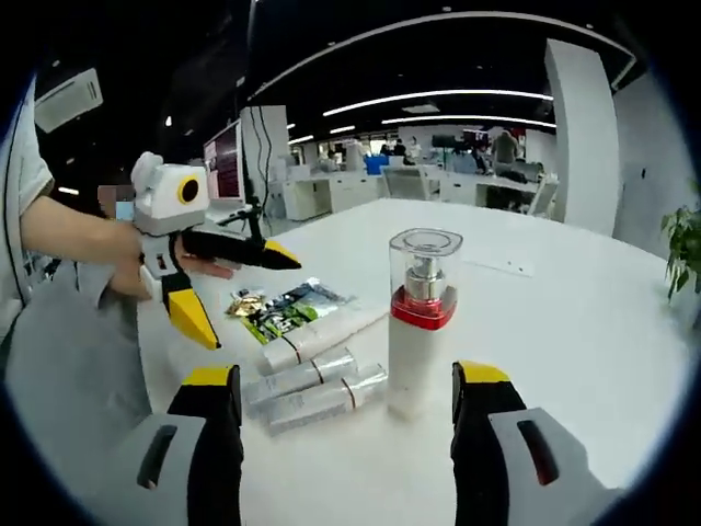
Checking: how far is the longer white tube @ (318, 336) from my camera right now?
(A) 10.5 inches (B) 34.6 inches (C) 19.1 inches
(A)
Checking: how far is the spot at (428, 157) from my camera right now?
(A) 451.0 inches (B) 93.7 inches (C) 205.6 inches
(C)
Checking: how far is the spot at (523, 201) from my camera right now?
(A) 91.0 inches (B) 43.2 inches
(A)
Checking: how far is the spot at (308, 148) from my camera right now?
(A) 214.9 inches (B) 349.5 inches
(A)
